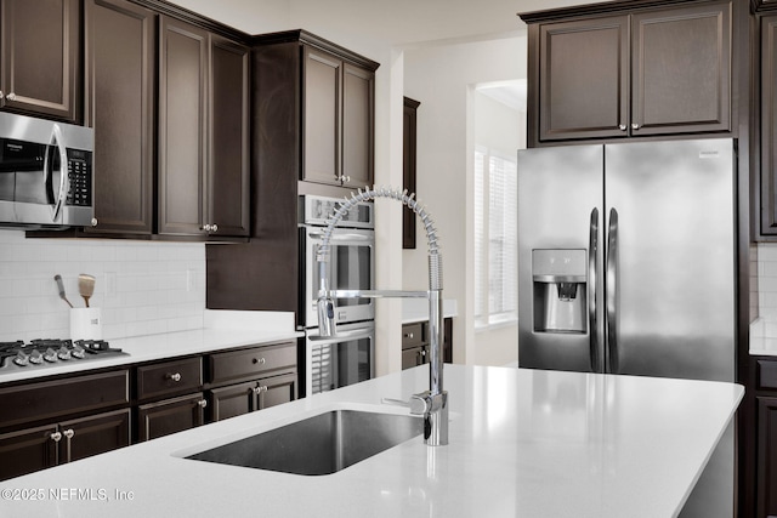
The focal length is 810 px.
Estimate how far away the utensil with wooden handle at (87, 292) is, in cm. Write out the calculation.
Edge pixels: (90, 274), (85, 307)
Physical span ~ 15.1 cm
Span in the image = sqrt((90 - 85)**2 + (307 - 274)**2) = 33 px
Distance from the camera = focal length * physical span / span in the image = 810 * 15.1 / 33 = 370.6 cm
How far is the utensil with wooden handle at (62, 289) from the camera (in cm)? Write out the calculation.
Edge pixels: (57, 274), (70, 307)
Physical span ~ 16.5 cm
Span in the image = sqrt((70 - 57)**2 + (307 - 274)**2) = 35 px
Distance from the camera = focal length * physical span / span in the image = 810 * 16.5 / 35 = 381.9 cm
